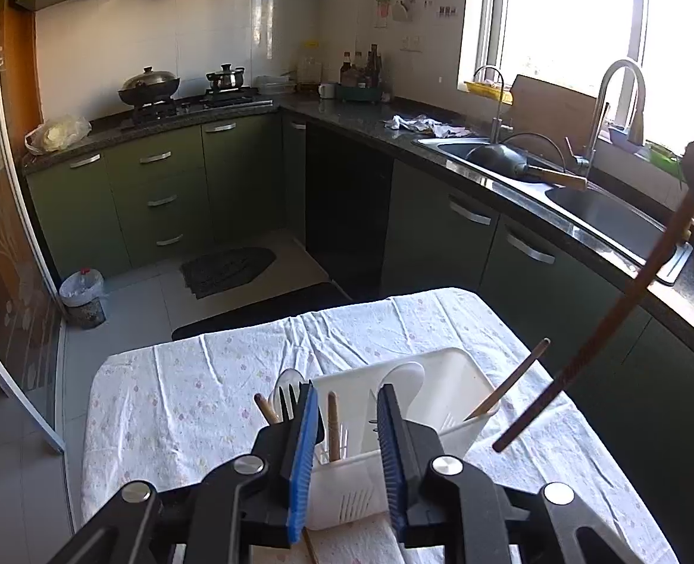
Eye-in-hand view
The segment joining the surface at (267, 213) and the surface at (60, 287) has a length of 3.9 ft.
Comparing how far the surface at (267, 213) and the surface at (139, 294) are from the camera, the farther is the surface at (267, 213).
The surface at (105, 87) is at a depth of 4.9 ft.
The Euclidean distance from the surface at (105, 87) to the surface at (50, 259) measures 3.2 ft.
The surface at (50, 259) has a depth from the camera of 4.5 ft.
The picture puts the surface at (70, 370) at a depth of 4.0 ft.
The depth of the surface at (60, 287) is 4.7 ft.
